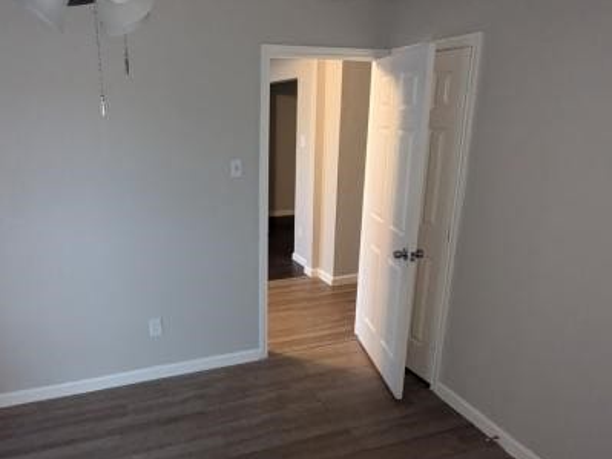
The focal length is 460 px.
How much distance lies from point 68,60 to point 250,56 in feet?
3.32

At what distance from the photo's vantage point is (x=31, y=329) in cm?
244

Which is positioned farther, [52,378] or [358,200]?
[358,200]

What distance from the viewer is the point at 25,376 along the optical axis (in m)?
2.48

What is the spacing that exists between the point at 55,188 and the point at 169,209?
642mm

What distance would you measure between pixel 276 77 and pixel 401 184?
11.2 feet

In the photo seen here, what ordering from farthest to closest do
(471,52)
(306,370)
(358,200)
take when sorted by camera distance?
(358,200)
(306,370)
(471,52)

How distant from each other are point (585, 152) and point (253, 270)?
183 centimetres

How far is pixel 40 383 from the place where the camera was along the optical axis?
8.28 ft

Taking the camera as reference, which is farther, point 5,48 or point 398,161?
point 398,161

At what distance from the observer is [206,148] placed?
2685 mm

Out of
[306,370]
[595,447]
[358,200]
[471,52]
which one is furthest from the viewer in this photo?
[358,200]

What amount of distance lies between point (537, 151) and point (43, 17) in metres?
2.05

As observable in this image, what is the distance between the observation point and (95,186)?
2.44 metres

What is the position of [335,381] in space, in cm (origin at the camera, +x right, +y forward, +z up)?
(17, 298, -97)

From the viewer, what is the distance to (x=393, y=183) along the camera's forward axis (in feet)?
9.43

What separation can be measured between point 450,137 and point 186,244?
163 centimetres

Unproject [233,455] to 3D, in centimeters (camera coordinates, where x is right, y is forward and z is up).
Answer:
(-37, 227, -114)

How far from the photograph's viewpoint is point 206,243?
2.82 metres

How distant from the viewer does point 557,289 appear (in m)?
2.22

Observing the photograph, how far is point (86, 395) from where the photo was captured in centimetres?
262

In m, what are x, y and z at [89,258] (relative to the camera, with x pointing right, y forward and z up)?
(-1.26, 2.51, -0.17)

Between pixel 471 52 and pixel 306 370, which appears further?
pixel 306 370
